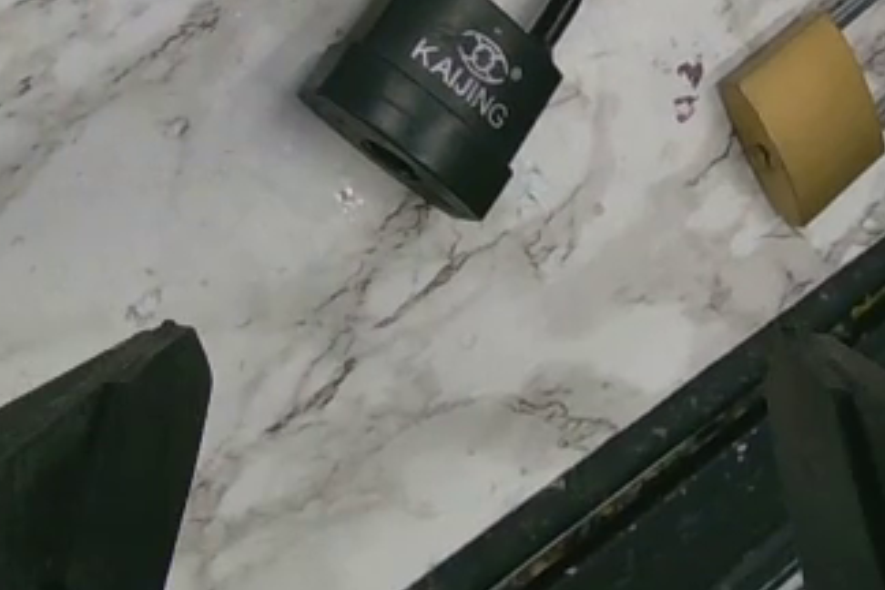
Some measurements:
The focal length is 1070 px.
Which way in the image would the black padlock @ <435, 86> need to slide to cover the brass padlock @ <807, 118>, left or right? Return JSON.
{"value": "right"}
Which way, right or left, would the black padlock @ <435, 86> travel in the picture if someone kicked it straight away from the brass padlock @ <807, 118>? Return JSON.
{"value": "left"}
